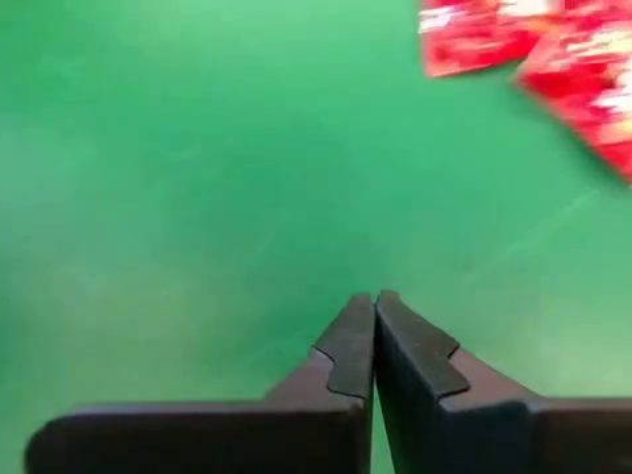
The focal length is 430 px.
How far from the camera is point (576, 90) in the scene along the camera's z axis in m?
0.170

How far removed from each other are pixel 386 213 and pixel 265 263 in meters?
0.053

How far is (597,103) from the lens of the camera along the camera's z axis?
169 millimetres

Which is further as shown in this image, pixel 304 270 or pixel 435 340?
pixel 304 270

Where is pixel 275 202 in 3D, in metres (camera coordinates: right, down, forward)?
(-0.016, -0.014, 0.176)

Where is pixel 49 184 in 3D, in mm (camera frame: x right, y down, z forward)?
(-110, -22, 181)

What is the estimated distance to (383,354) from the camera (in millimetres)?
83

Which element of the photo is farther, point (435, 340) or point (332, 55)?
point (332, 55)

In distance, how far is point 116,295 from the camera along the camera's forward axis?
175 millimetres

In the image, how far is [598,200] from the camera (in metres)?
0.169

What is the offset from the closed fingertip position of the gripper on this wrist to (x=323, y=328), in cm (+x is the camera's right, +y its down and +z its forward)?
(-1.3, 1.8, 6.1)

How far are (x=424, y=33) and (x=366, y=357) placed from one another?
0.520ft

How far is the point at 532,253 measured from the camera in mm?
169

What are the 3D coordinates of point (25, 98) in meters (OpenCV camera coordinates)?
(-0.123, -0.059, 0.186)

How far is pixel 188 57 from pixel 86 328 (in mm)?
120

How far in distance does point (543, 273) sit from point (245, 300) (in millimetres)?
120

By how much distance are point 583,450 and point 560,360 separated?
0.154 metres

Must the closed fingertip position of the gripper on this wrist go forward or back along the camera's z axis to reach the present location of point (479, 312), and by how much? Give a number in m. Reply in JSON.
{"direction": "forward", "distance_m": 0.059}

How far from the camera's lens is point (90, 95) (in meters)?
0.185

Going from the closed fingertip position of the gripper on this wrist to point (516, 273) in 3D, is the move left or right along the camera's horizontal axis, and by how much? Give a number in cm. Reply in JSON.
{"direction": "right", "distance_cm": 6.5}

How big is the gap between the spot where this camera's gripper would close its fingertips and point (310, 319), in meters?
0.066

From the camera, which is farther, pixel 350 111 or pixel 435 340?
pixel 350 111

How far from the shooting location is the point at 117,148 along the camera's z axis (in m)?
0.182

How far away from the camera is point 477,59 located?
0.177 meters

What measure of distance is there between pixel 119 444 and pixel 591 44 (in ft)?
0.693
